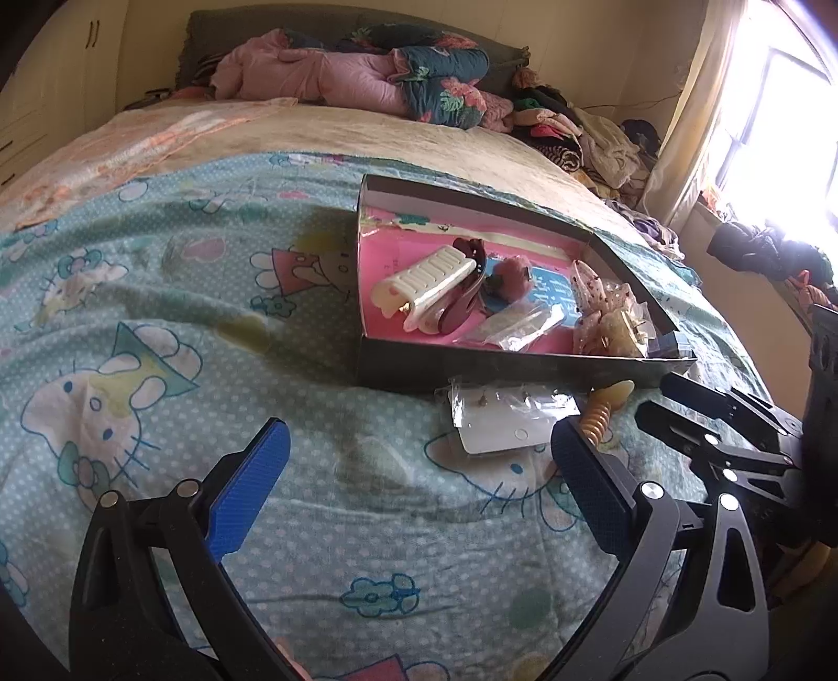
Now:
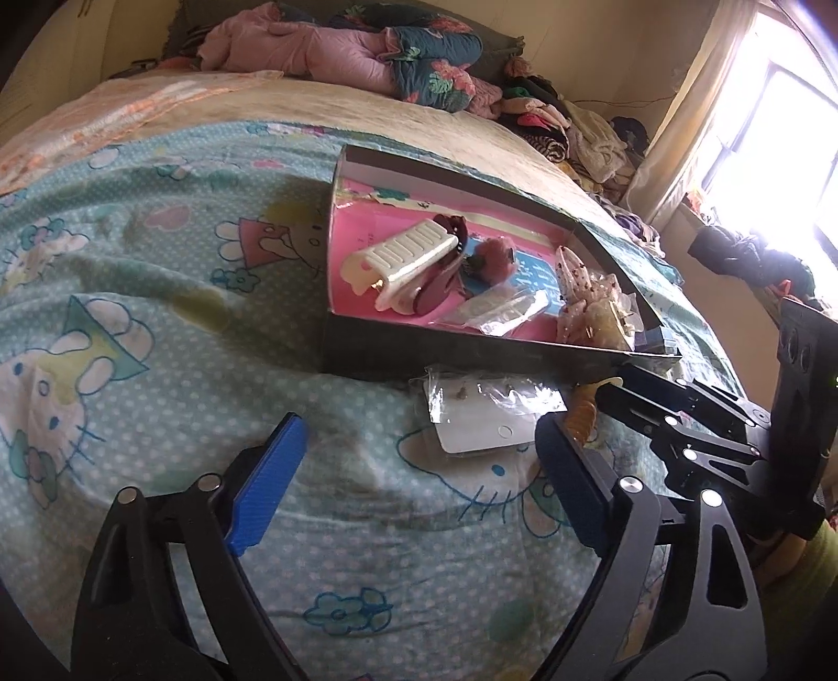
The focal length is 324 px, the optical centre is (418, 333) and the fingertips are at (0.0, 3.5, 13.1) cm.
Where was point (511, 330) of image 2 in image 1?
[528, 345]
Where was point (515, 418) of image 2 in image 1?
[530, 422]
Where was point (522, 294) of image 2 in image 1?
[538, 309]
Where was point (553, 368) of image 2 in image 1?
[568, 377]
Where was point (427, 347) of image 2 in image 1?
[451, 363]
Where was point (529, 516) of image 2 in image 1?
[547, 511]
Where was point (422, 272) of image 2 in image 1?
[445, 294]
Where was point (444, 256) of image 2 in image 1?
[465, 279]
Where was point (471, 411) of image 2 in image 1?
[490, 416]
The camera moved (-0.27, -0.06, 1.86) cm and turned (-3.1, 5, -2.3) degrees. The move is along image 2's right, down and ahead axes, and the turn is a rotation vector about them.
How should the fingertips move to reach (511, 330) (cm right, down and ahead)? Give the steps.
Same point in image 1: (528, 345)
Lens distortion: too large to triangulate
Depth ≈ 17.9 cm
Right of the camera ≈ 5.3 cm
Down from the camera ≈ -0.2 cm
From the fingertips = (right, down, depth) - fingertips = (5.3, -0.2, 17.9) - (0.0, 3.5, 13.1) = (5.3, -3.7, 4.8) cm
Between the fingers? no
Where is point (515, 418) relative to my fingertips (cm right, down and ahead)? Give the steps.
Same point in image 1: (530, 422)
Lens distortion: too large to triangulate
Depth ≈ 14.2 cm
Right of the camera ≈ 4.5 cm
Down from the camera ≈ 4.0 cm
From the fingertips = (right, down, depth) - fingertips = (4.5, 4.0, 14.2) - (0.0, 3.5, 13.1) = (4.5, 0.5, 1.1) cm
Between the fingers? maybe
